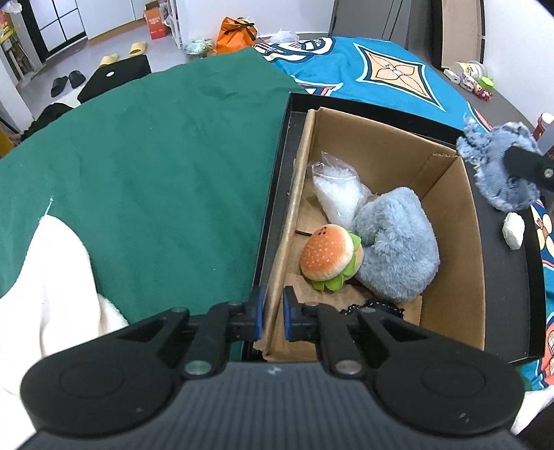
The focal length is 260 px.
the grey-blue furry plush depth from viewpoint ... 0.157 metres.
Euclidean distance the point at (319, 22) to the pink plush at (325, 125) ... Can't see any pink plush.
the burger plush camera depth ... 0.180 metres.
